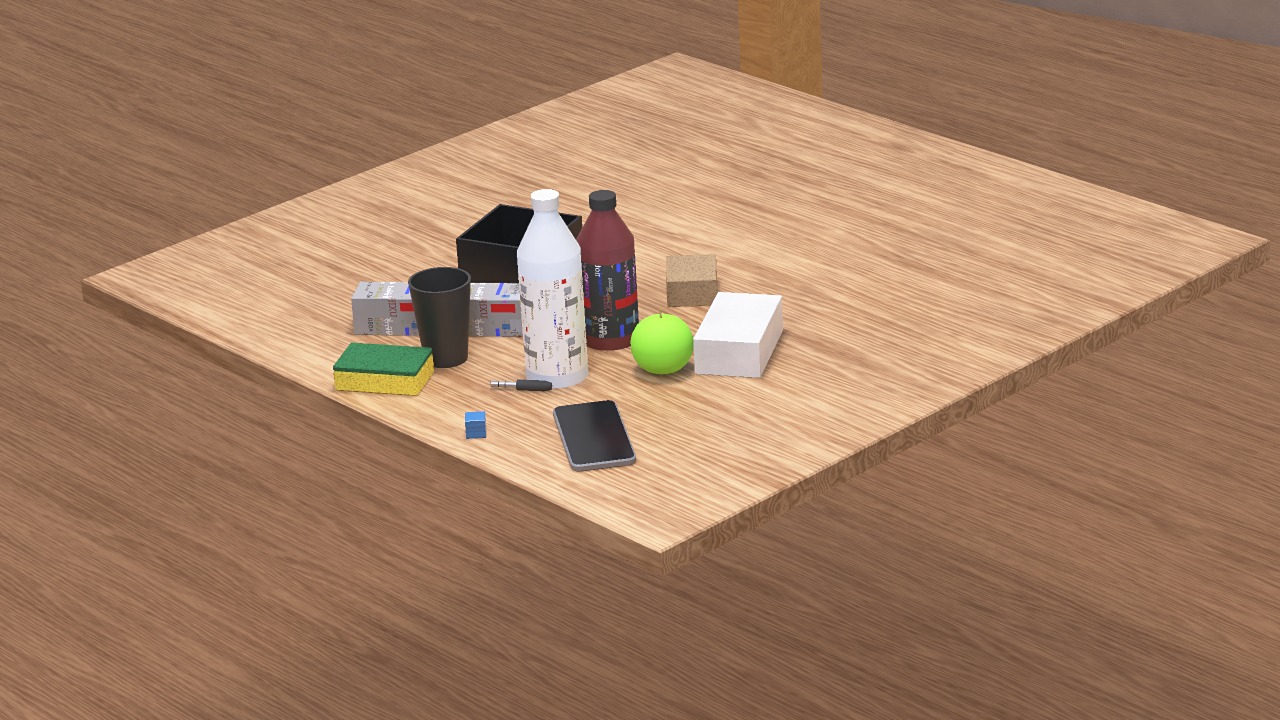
1. Any idea how far the cup at (442,313) is from the cube at (475,424)? Reply in plain English.
The Euclidean distance from the cup at (442,313) to the cube at (475,424) measures 0.18 m.
2. At what distance from the camera does the bottle at (608,275) appear? Reply in plain English.
Along the camera's viewing axis, the bottle at (608,275) is 3.53 m out.
3. What's the camera depth reading for the cube at (475,424)? Reply in plain English.
The depth of the cube at (475,424) is 3.38 m.
